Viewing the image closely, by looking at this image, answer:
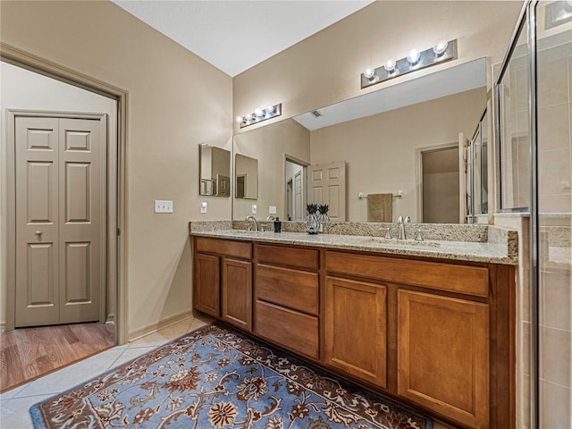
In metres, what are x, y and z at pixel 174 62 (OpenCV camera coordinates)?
(-1.07, -1.46, 2.43)

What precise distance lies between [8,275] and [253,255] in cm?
227

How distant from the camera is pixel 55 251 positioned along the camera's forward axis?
2.42 metres

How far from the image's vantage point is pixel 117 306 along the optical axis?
2051 millimetres

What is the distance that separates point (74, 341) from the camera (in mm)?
2096

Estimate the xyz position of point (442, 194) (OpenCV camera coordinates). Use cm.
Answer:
(109, -14, 176)

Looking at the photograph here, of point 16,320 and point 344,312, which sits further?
point 16,320

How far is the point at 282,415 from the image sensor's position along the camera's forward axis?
4.30ft

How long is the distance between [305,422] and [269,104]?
268 cm

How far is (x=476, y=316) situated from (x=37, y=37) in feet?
9.59

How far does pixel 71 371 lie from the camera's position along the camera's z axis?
5.52 feet

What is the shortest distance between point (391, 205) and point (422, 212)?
9.0 inches

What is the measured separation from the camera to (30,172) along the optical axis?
93.2 inches

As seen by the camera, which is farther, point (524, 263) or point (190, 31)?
point (190, 31)

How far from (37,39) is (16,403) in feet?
7.08

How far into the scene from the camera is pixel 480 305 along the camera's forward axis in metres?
1.10

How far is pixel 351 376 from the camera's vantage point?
1493 millimetres

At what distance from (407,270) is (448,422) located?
0.77 metres

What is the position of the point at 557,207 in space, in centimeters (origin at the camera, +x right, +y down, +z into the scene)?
(114, -3, 107)

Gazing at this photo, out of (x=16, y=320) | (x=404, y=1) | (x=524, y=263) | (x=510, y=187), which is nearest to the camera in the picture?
(x=524, y=263)

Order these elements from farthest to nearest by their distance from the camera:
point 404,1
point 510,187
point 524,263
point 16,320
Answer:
point 16,320 > point 404,1 > point 510,187 > point 524,263

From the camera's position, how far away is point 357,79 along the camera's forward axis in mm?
2107
